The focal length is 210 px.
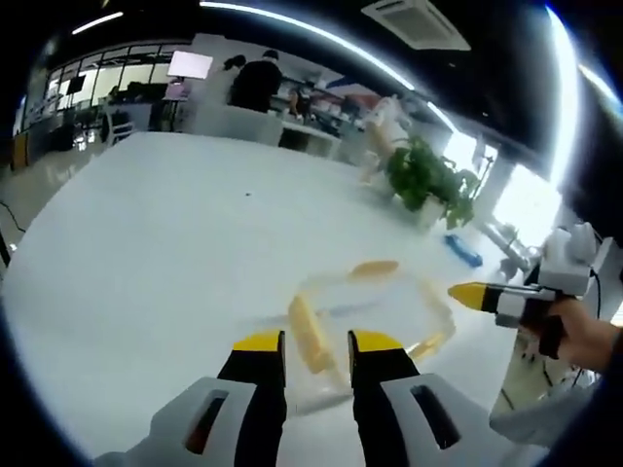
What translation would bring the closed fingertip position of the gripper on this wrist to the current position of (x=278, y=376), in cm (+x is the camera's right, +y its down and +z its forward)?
(-1.2, 0.3, -6.1)

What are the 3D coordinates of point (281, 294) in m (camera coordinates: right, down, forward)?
(-0.042, 0.071, 0.238)

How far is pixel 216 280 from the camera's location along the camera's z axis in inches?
8.51

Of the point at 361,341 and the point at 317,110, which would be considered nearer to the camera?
the point at 361,341

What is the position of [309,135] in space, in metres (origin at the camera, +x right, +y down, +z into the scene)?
(-0.127, -1.533, 2.945)

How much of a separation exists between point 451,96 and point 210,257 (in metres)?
4.761

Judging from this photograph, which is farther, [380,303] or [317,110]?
[317,110]

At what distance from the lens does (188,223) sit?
0.906 ft

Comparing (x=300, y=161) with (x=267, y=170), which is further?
(x=300, y=161)

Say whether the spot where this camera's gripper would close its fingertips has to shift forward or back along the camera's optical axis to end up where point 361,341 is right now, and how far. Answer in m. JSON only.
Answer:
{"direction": "back", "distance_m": 0.037}

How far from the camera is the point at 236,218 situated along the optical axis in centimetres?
33.3

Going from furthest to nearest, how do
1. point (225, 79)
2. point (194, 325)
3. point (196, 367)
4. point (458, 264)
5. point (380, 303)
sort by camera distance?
point (225, 79) → point (458, 264) → point (380, 303) → point (194, 325) → point (196, 367)

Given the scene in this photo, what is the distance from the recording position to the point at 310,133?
267.3cm

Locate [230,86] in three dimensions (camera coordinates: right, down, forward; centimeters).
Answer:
(-80.0, -136.7, 141.1)

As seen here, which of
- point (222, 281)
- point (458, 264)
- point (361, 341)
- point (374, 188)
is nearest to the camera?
point (361, 341)

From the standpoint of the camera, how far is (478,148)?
1.412 meters

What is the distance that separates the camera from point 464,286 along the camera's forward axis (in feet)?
0.630

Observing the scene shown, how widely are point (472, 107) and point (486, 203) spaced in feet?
6.711

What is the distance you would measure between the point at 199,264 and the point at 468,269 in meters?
0.717

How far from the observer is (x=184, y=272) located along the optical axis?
204 millimetres

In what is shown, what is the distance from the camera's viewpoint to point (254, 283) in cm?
23.6

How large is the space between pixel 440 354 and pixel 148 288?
38.5 centimetres

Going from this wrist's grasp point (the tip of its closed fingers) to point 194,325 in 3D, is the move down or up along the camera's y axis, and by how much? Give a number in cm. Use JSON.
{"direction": "down", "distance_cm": 3.7}

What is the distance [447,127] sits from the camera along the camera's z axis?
394.4 centimetres

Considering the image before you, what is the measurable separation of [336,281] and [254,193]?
0.273 meters

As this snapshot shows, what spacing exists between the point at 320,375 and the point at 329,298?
0.109 m

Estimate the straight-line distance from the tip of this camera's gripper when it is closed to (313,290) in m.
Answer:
0.141
